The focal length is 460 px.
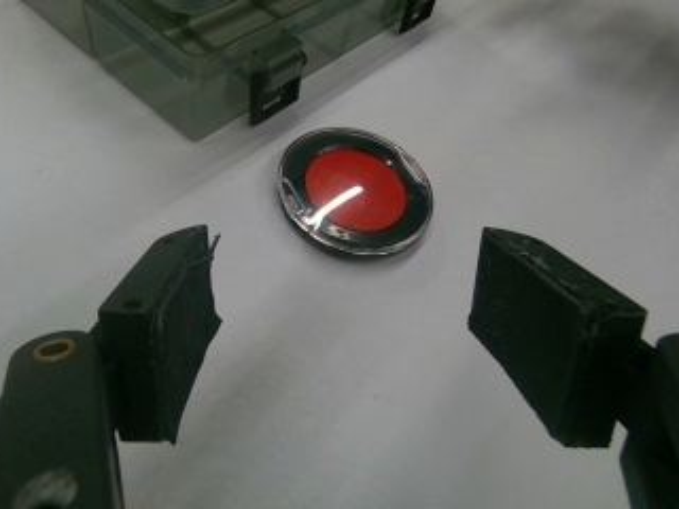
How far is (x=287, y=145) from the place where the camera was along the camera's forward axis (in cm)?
19.4

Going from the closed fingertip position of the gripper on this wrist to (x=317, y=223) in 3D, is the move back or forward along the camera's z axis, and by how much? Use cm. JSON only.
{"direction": "forward", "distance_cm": 5.4}

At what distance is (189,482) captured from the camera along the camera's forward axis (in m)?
0.121

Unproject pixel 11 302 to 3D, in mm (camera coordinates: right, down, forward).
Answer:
(-101, 15, 131)

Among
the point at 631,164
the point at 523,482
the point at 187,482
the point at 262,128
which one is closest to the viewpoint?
the point at 187,482

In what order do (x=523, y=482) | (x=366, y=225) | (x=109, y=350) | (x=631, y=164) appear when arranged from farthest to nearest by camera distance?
(x=631, y=164)
(x=366, y=225)
(x=523, y=482)
(x=109, y=350)

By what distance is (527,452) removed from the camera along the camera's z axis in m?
0.151

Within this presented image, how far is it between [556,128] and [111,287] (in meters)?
0.226

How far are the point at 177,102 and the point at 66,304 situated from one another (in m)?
0.084

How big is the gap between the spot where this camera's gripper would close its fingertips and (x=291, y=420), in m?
0.051

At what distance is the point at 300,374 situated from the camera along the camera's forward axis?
144 millimetres

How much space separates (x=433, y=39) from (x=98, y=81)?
181 mm

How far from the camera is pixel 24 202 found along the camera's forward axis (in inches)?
5.87

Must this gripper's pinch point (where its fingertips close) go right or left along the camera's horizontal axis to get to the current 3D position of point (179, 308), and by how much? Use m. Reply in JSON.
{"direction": "left", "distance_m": 0.027}

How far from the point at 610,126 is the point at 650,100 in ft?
0.155

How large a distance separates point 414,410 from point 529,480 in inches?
1.57

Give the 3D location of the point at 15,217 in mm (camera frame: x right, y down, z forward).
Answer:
(-110, -13, 146)

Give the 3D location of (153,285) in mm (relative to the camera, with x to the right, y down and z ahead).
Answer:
(-31, 5, 74)

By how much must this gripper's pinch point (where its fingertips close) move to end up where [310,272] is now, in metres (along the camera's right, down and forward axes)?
(-0.010, 0.000, 0.051)

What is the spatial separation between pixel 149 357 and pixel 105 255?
0.095m

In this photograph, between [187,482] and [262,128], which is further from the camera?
[262,128]

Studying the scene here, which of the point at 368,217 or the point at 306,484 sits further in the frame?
the point at 368,217

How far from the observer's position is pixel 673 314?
199 millimetres

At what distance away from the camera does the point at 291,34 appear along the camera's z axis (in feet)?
0.582

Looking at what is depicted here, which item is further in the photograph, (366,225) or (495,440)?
(366,225)

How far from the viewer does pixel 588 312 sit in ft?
0.229

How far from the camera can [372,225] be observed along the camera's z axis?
173 millimetres
